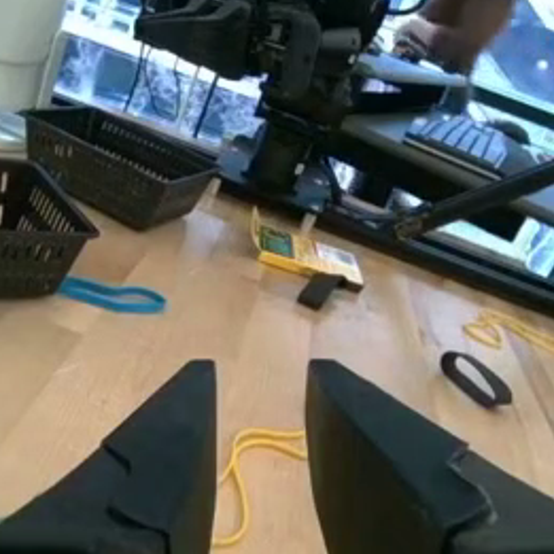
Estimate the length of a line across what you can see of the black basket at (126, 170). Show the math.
Real size ≈ 16.3 cm
Opposite edges: (25, 120), (194, 204)
Size in pixels = √((194 - 25)² + (204 - 120)²) = 189 px
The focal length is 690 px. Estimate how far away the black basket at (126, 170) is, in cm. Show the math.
Distance from the camera = focal length · real size / size in pixels = 690 · 16.3 / 189 = 59.5 cm
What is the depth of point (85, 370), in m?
0.39
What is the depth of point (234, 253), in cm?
60.6
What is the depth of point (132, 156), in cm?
68.0
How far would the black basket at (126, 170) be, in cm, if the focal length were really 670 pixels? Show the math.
Distance from the camera = focal length · real size / size in pixels = 670 · 16.3 / 189 = 57.8 cm
